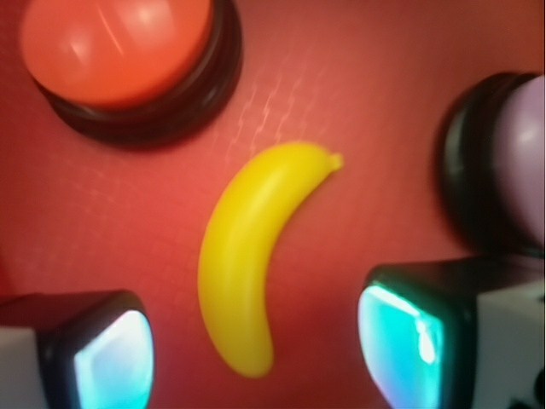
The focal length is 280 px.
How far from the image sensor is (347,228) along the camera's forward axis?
0.113m

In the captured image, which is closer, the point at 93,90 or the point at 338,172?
the point at 93,90

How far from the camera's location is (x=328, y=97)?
11.5cm

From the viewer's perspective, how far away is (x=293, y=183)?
0.098 meters

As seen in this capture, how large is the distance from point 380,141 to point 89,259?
12.9 cm

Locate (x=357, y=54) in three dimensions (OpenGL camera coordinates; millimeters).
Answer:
(42, 65, -116)

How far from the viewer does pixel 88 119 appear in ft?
0.319

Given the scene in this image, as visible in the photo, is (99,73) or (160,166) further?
(160,166)

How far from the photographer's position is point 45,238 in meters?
0.113

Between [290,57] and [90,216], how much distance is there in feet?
0.350

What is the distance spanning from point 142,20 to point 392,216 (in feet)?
0.376

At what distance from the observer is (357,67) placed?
0.380 ft

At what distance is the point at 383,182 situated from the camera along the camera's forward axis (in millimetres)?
114

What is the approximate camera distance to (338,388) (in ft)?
0.360

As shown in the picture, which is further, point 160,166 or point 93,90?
point 160,166

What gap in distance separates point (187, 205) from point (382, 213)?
7.9 cm

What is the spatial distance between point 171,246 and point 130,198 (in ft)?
0.085

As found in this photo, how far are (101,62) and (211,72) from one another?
0.036 metres

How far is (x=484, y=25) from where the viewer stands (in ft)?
0.384

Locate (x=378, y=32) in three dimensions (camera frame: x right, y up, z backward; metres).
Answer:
(0.052, 0.076, -0.117)

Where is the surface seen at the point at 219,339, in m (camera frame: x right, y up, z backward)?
(-0.013, -0.045, -0.094)
